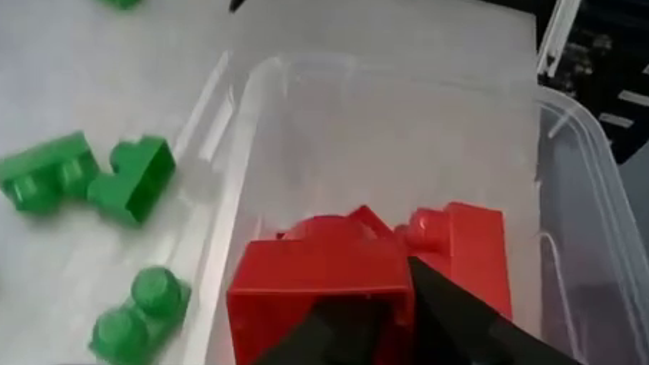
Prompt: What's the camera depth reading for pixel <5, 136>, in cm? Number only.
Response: 37.6

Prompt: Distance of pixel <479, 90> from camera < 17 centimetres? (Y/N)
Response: N

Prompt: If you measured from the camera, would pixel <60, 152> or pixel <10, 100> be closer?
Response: pixel <60, 152>

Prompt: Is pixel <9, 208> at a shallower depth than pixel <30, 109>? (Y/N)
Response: Y

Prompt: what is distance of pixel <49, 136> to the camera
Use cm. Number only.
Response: 38.1

